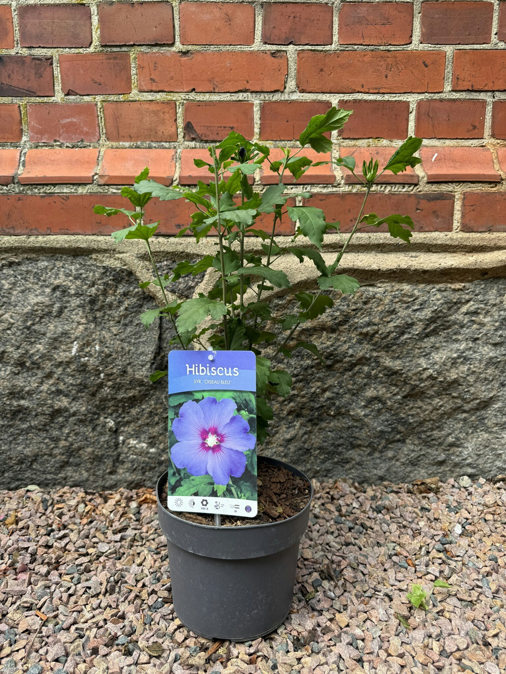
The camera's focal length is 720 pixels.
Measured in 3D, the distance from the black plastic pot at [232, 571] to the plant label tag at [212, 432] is 17.1 cm.
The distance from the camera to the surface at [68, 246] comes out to 109.2 cm.
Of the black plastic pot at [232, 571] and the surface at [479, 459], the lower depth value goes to the black plastic pot at [232, 571].
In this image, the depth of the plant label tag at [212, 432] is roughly 88.0 cm.
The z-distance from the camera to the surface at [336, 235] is 110.2 cm.
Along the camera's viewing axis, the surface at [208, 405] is 87.9 cm out.
